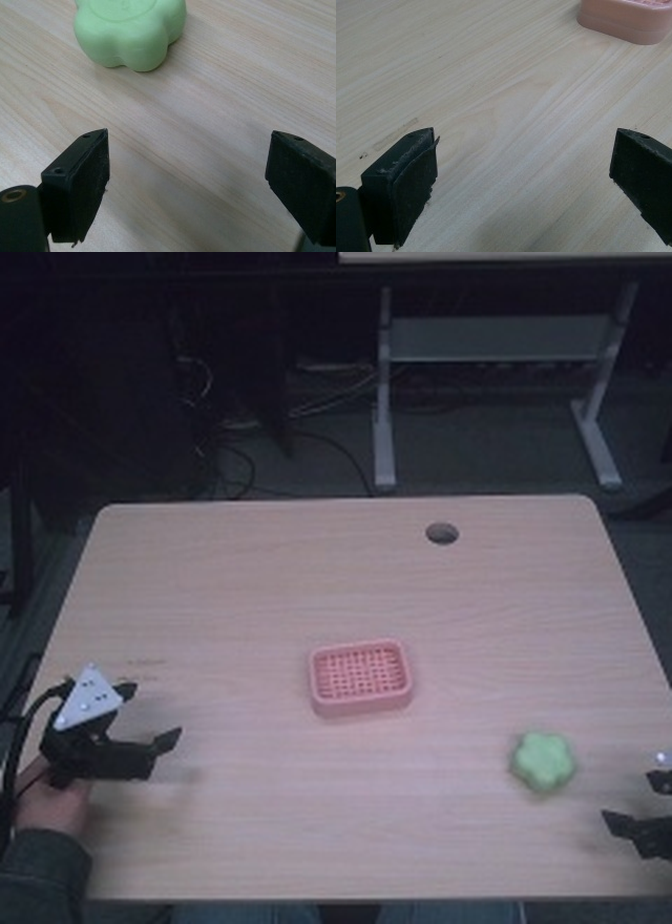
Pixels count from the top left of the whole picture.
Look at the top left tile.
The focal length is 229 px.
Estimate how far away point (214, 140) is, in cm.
13.4
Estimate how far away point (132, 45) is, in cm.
11.9
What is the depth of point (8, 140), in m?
0.140
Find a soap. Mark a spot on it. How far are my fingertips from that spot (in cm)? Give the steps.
Where the fingertips would meet: pixel (183, 139), depth ~ 11.2 cm
Soap: pixel (130, 32), depth ~ 11.7 cm
Ahead = object depth - fingertip depth = 11.7 - 11.2 = 0.5 cm
Right of the fingertips ~ -2.7 cm
Down from the fingertips ~ -5.5 cm
Total distance = sqrt(ahead**2 + right**2 + down**2) = sqrt(0.5**2 + (-2.7)**2 + (-5.5)**2) = 6.1 cm
